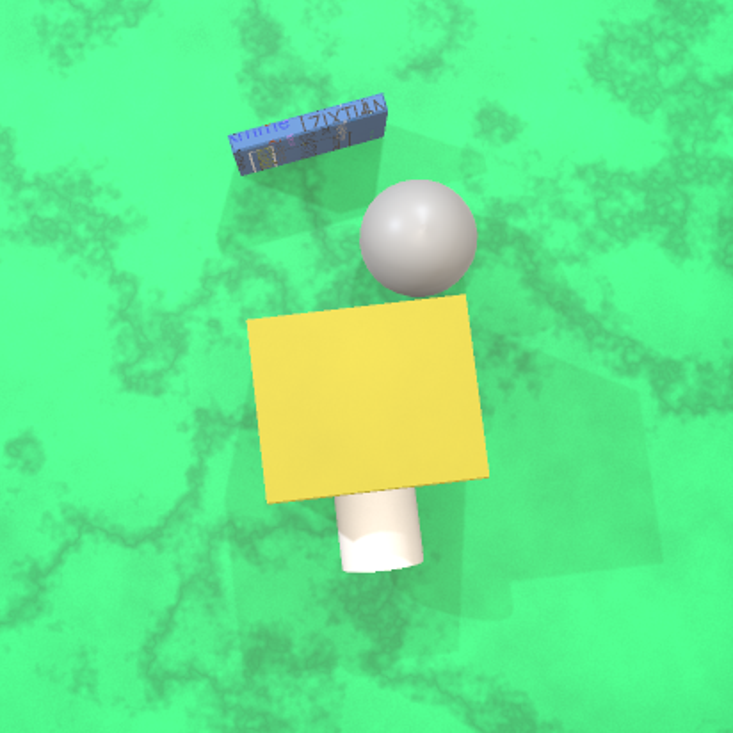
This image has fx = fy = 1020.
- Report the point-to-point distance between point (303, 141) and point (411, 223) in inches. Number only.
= 2.1
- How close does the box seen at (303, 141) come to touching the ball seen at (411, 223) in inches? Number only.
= 0.9
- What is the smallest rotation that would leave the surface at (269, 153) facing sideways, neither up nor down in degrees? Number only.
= 0
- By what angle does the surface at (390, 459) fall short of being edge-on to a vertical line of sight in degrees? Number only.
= 90
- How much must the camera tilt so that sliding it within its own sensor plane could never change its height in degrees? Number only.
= 4
